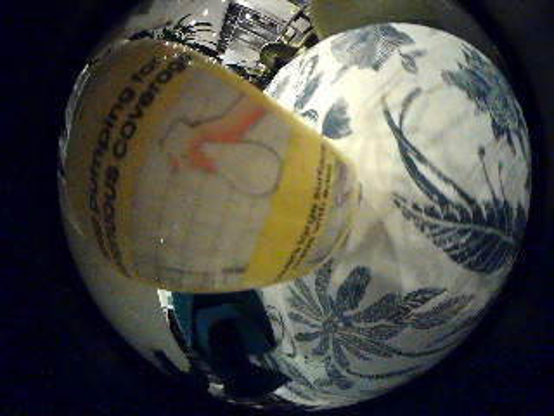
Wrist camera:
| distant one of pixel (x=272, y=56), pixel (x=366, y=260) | Pixel (x=272, y=56) |
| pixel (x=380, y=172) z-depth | 62 millimeters |
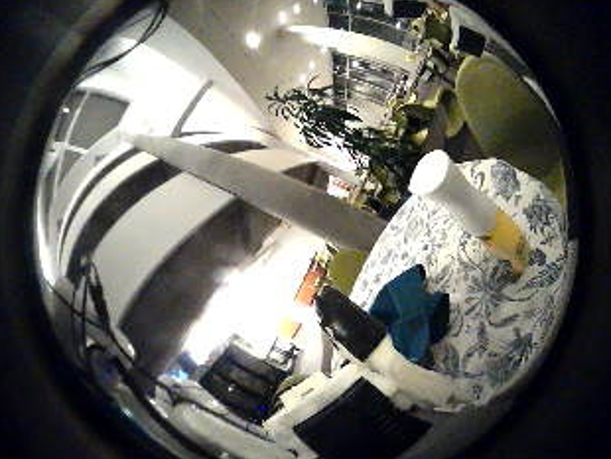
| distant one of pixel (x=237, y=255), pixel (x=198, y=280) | Pixel (x=237, y=255) |
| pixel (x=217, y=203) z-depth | 1903 millimeters |
